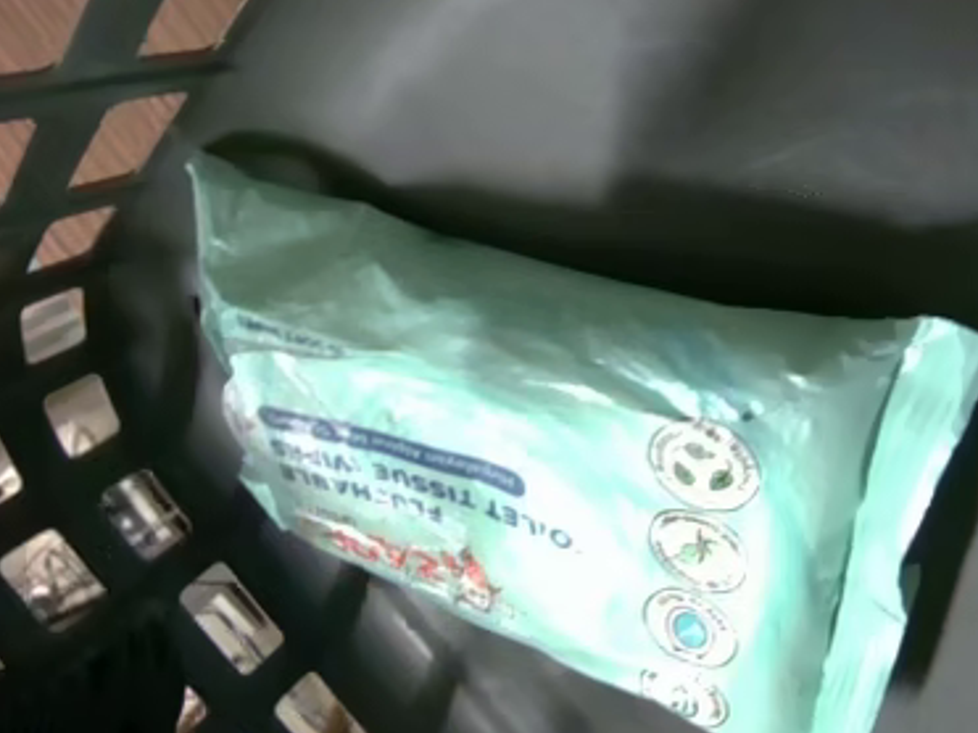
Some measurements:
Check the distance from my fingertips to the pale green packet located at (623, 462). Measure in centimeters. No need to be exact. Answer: About 3 centimeters from the pale green packet located at (623, 462).
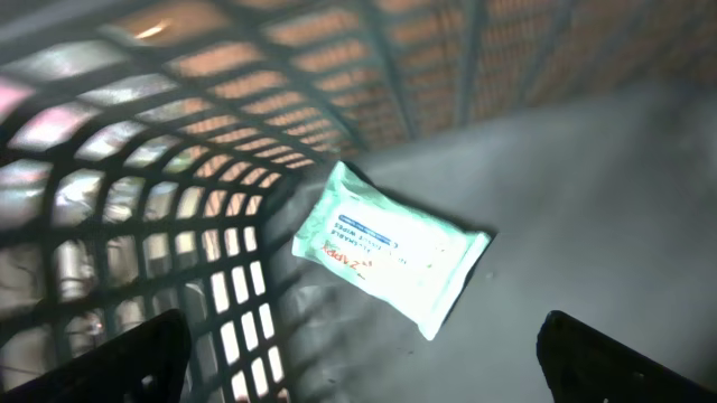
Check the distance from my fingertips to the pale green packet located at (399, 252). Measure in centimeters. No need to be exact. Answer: About 17 centimeters from the pale green packet located at (399, 252).
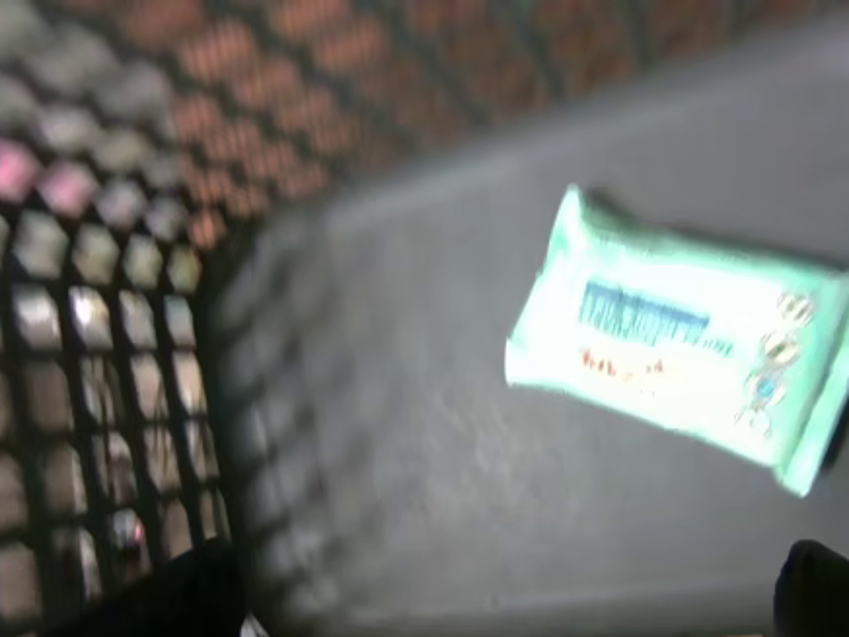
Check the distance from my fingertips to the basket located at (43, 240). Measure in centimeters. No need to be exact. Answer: About 24 centimeters from the basket located at (43, 240).
